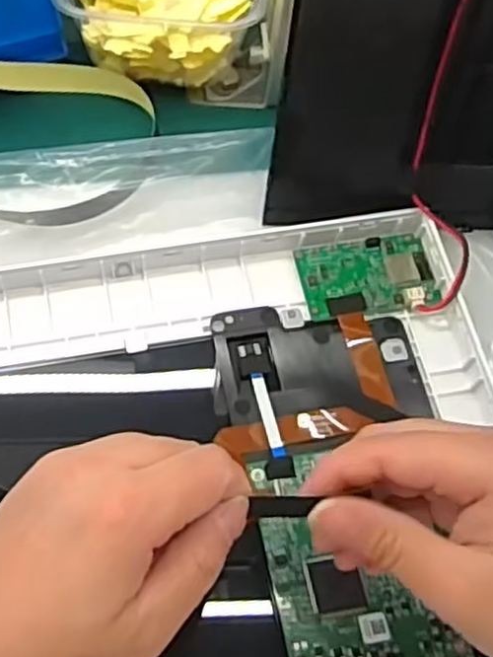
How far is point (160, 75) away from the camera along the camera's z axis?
1.351 ft

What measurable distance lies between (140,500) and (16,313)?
16.9 cm

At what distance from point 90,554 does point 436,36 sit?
250 millimetres

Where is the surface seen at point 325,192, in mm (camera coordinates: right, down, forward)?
(37, -65, 359)

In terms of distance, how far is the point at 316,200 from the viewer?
1.189ft

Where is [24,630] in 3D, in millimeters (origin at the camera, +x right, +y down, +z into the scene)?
(-61, 84, 194)

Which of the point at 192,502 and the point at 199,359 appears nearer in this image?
the point at 192,502

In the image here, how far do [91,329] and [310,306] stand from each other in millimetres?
105

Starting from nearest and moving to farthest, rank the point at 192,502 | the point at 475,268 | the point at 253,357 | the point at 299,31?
the point at 192,502, the point at 299,31, the point at 253,357, the point at 475,268

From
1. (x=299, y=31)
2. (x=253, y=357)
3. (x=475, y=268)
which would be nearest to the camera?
(x=299, y=31)

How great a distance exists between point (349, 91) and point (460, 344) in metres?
0.127

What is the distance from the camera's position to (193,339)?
0.343 m

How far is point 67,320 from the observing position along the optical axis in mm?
344

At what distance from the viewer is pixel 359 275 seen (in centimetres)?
36.6

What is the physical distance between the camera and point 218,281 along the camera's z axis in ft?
1.185

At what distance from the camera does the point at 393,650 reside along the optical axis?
0.930 feet

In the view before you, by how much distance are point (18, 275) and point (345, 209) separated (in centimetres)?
16.2

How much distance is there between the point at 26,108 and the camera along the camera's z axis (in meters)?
0.411

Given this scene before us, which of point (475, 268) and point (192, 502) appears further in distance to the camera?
point (475, 268)

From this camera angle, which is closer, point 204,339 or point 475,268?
point 204,339

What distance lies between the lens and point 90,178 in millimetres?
363

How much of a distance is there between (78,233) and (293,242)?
0.107 meters

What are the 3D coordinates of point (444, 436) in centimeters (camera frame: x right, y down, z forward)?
(5.8, 3.2, 22.3)
